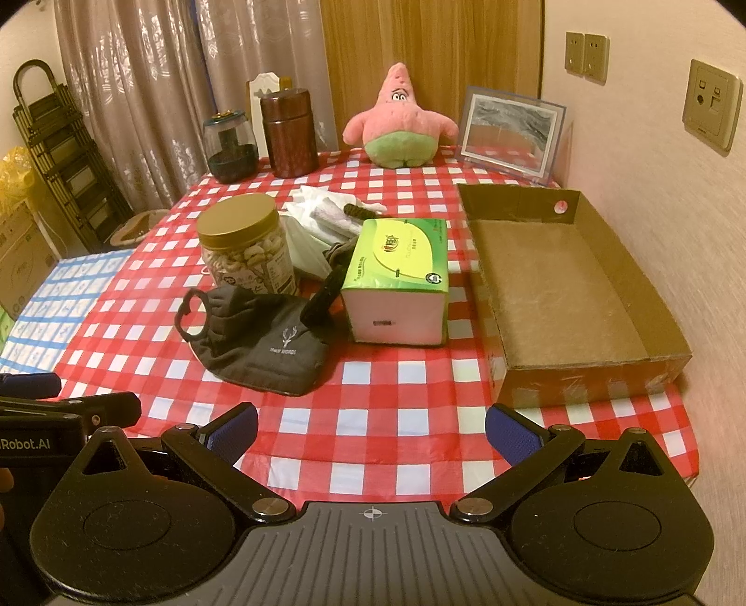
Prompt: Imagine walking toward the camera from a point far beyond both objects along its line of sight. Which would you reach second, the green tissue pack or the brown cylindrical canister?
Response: the green tissue pack

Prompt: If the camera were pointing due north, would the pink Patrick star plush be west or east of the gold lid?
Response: east

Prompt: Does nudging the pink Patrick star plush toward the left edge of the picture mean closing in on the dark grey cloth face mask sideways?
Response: yes

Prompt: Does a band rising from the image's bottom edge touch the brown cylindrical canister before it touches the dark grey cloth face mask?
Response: no

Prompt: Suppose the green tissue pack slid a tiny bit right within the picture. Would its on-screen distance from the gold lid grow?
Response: yes

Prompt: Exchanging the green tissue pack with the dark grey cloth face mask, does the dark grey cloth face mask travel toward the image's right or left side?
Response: right

